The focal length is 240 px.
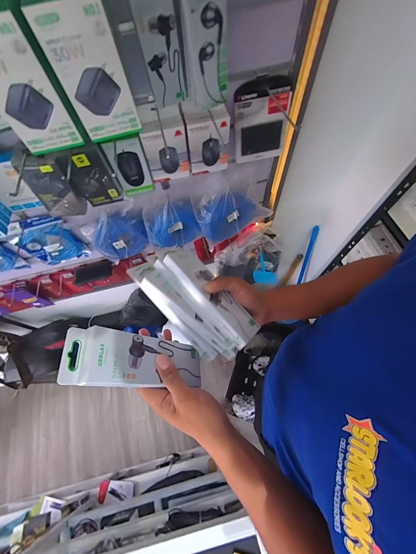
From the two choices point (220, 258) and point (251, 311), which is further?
point (220, 258)

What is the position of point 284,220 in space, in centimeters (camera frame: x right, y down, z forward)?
(39.6, -29.2, 122.9)

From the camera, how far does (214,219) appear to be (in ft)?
2.486

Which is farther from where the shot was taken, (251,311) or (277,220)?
(277,220)

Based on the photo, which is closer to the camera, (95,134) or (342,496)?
(342,496)

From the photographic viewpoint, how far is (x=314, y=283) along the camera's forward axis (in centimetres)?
42.8

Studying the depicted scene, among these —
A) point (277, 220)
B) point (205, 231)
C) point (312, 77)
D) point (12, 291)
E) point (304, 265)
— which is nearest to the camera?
point (312, 77)

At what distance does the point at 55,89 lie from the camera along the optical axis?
13.26 inches

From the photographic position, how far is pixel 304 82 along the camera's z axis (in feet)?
1.767

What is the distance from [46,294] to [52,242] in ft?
1.233

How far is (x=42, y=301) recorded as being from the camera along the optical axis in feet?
3.260

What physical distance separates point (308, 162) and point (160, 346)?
34.28 inches

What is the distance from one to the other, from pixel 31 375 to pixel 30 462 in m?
0.724

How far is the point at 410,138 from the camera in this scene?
70.5 cm

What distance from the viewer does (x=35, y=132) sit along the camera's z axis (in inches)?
14.88

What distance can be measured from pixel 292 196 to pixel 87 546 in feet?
4.812

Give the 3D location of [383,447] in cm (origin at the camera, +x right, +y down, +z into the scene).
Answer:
(12.5, 12.2, 17.1)

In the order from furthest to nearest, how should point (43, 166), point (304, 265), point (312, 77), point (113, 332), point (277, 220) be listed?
point (304, 265)
point (277, 220)
point (312, 77)
point (43, 166)
point (113, 332)

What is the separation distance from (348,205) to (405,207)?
1.172ft

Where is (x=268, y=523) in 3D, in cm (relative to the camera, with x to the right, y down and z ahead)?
(7.1, 29.0, 28.0)

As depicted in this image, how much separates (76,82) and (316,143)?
0.715 meters

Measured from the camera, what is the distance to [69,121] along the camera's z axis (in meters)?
0.377

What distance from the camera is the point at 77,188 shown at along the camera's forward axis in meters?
0.532
